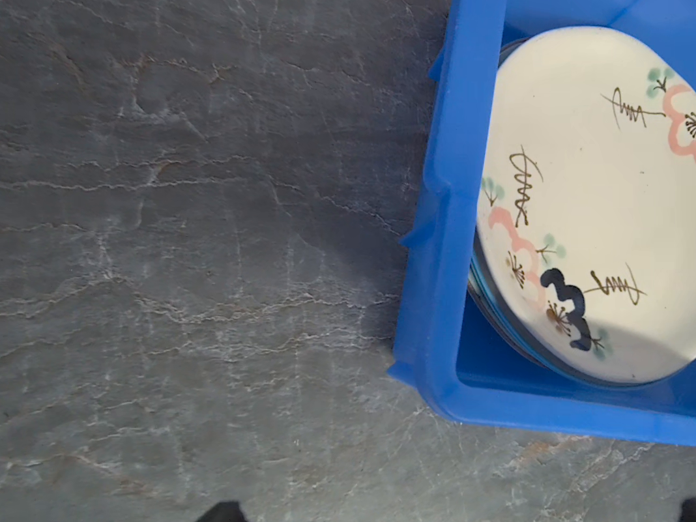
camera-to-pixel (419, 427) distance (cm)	24
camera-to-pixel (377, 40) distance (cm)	27
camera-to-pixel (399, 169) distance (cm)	26
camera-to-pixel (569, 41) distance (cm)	24
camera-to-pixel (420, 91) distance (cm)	27
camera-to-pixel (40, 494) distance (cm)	22
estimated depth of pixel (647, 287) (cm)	24
